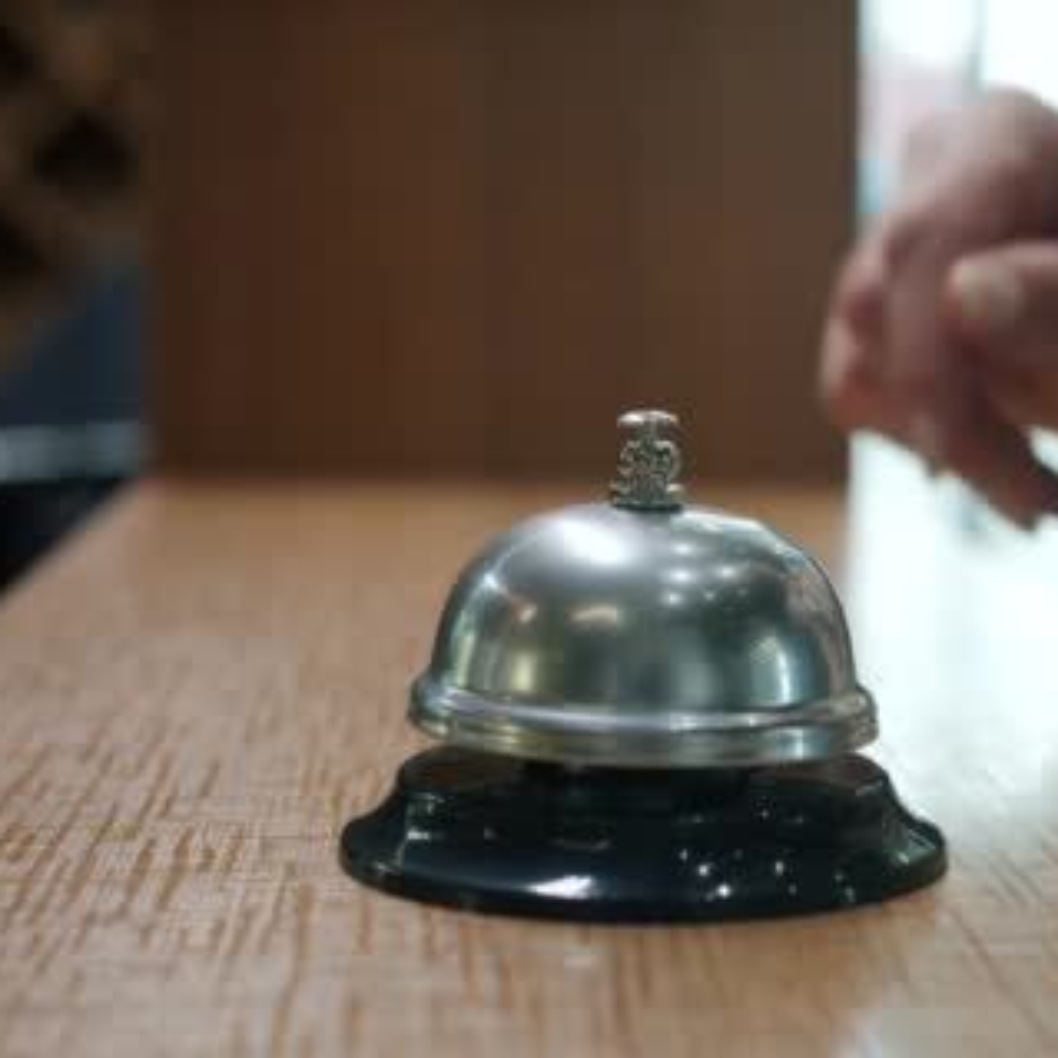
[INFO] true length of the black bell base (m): 0.083
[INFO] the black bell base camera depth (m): 0.464
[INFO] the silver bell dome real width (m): 0.059
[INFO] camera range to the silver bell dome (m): 0.474
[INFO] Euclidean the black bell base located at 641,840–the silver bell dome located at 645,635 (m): 0.030
